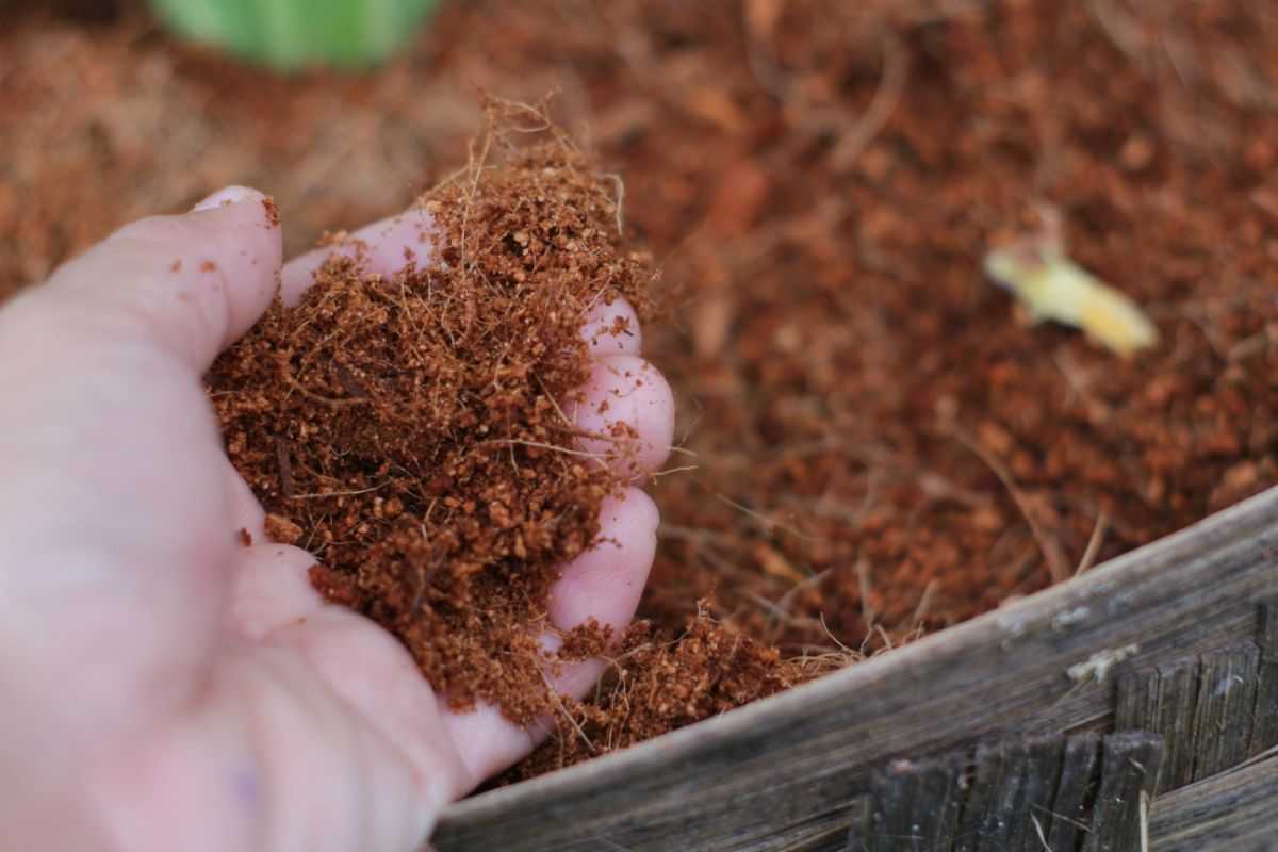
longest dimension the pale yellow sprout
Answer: about 32 mm
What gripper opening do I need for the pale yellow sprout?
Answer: about 10 mm
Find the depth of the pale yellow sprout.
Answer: about 259 mm
